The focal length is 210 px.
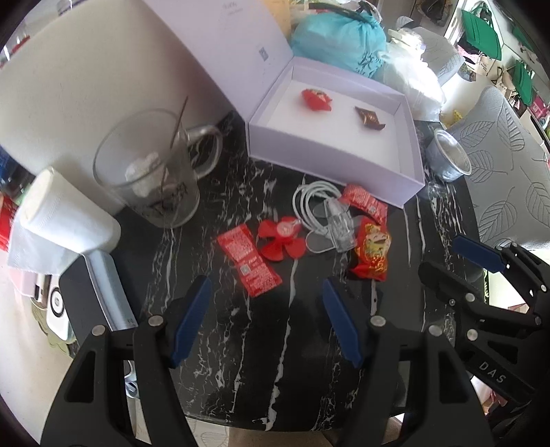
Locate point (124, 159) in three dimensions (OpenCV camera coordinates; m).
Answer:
(-0.166, -0.072, 0.184)

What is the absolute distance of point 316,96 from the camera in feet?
0.91

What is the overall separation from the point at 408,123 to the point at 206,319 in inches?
15.39

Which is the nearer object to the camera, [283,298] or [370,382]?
[370,382]

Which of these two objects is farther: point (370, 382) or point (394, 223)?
point (394, 223)

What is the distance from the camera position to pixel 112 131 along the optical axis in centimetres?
15.2

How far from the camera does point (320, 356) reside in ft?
0.60

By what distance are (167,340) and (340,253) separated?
0.20 m

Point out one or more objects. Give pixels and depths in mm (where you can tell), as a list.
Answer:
- coiled white cable (315, 203)
- flat red sachet (249, 265): 211 mm
- dark marbled desk (275, 361): 178 mm

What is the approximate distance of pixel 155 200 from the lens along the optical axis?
0.16 meters

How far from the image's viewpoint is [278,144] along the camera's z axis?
0.762ft

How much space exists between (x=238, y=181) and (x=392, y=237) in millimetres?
208

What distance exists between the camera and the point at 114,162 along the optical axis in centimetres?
17.3

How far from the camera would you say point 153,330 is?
64mm

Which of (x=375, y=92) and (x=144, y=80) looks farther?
(x=375, y=92)

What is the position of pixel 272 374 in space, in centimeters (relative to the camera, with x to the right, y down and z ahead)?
(-0.1, 15.2, 17.1)

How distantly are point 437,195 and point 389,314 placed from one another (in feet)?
0.71

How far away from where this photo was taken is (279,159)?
255 mm
